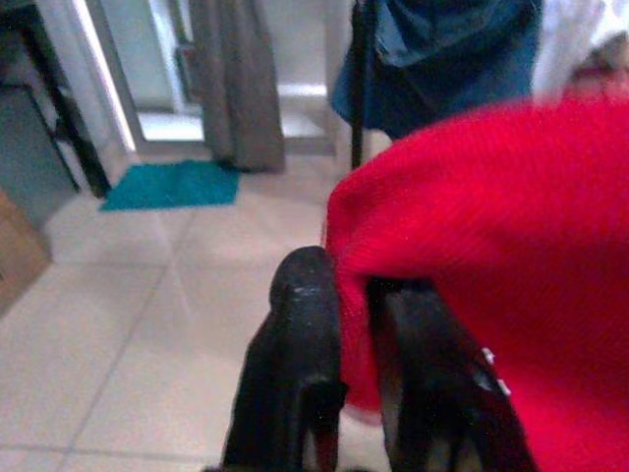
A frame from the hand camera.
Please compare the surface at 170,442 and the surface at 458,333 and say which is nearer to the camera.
The surface at 458,333
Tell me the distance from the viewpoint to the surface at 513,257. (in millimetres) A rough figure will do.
69 mm
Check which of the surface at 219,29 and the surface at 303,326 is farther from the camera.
The surface at 219,29
